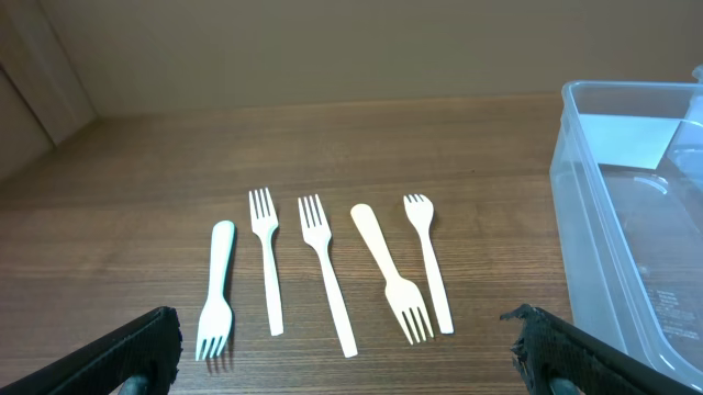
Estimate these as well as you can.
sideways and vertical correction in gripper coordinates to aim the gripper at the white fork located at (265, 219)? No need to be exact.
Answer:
left: 9 cm / down: 11 cm
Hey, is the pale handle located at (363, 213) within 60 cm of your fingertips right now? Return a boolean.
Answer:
true
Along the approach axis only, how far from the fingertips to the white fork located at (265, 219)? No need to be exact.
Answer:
26 cm
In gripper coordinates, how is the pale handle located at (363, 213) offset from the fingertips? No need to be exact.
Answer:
right: 1 cm / down: 10 cm / forward: 26 cm
